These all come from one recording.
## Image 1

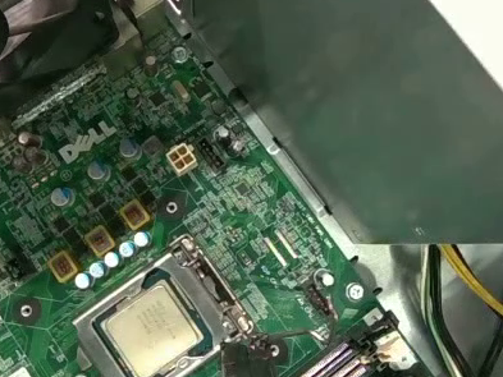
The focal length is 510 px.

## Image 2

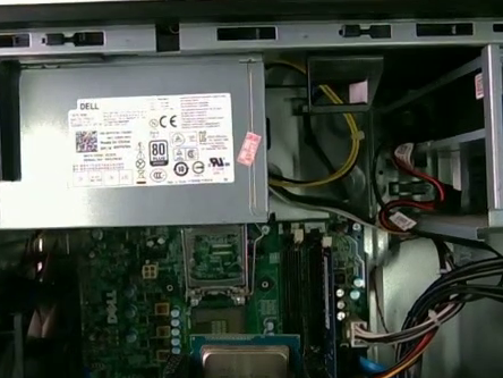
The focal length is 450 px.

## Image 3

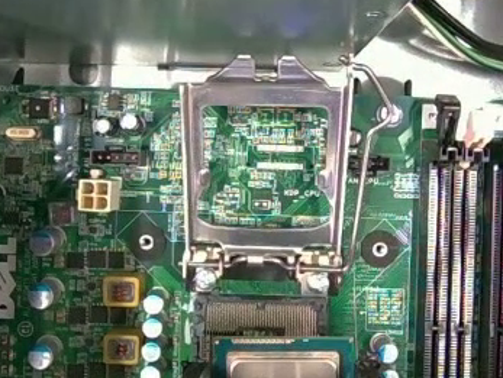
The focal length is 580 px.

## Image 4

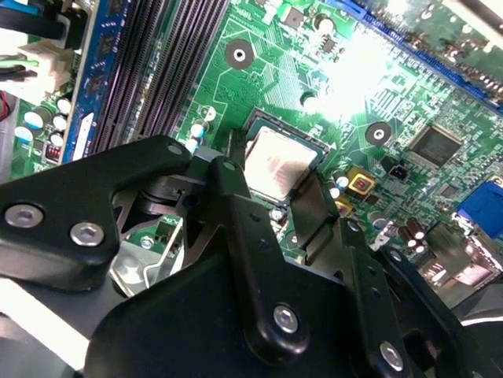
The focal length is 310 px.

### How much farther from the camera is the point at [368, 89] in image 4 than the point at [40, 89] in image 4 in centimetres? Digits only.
2.2

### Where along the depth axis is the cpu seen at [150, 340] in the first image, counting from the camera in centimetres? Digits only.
20.9

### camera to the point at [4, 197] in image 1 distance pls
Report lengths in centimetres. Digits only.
21.5

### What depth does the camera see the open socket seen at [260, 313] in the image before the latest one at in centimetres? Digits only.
18.4

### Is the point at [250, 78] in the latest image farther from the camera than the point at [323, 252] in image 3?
no

